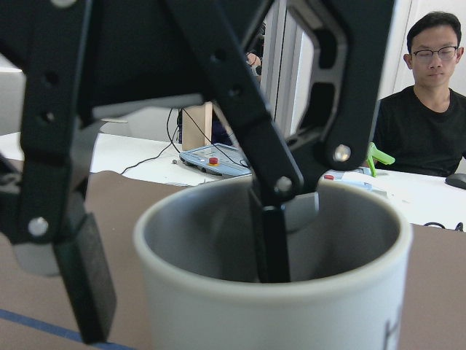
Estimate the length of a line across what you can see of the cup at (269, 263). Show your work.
True span ≈ 7.3 cm
Endpoints: (142, 263), (406, 263)
Apparent span = 406 - 142 = 264 px
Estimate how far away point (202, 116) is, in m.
1.29
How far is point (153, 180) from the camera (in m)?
1.02
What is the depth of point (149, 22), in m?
0.09
